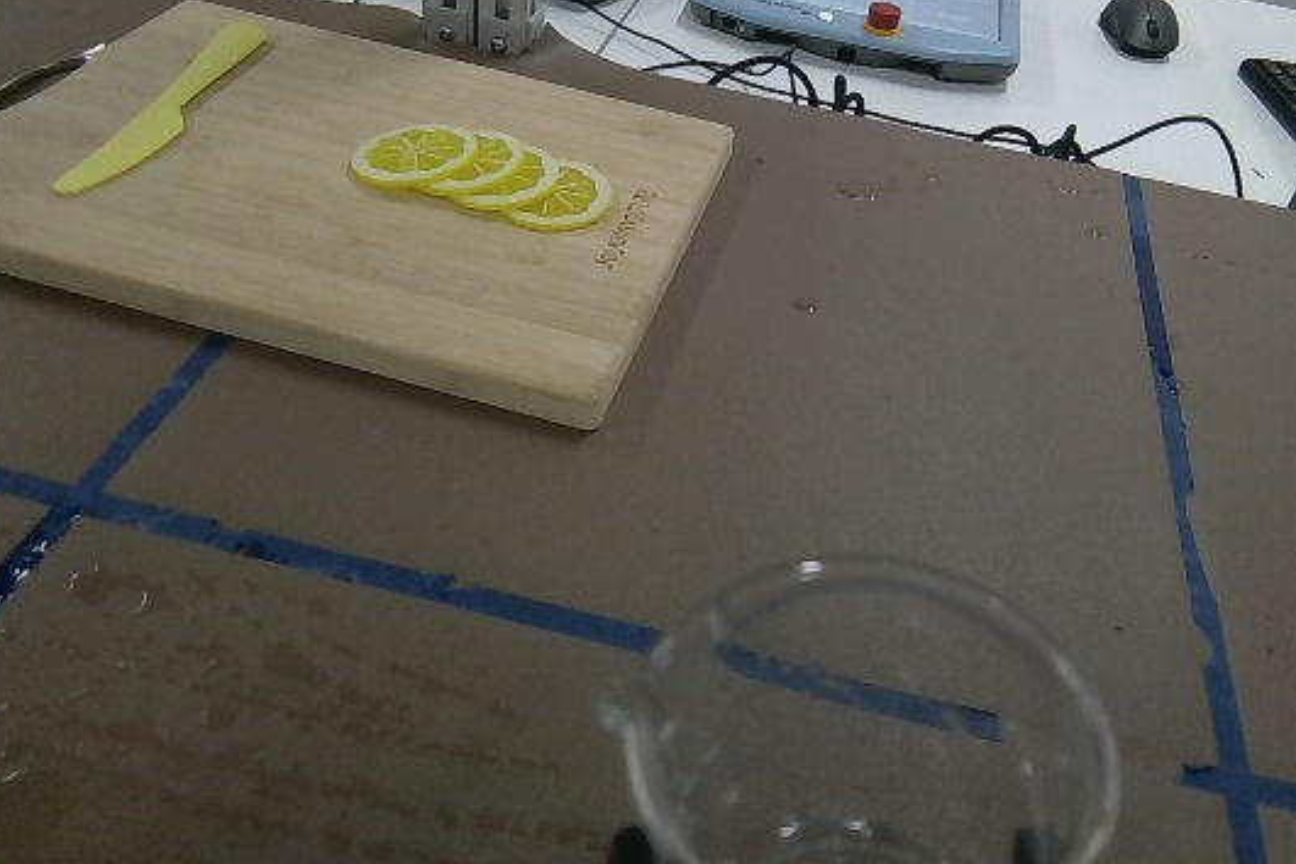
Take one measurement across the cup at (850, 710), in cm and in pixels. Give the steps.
Physical size ≈ 16.2 cm
Opposite edges: (601, 710), (1101, 710)
Size in the image = 1101 - 601 = 500 px
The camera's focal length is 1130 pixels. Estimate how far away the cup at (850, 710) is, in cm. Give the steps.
Depth = focal length × physical size / size in the image = 1130 × 16.2 / 500 = 36.6 cm
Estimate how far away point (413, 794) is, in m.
0.320
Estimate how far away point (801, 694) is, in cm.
35.5
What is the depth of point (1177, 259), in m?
0.614
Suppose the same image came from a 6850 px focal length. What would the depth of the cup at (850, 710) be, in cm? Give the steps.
Depth = focal length × physical size / size in the image = 6850 × 16.2 / 500 = 221.9 cm
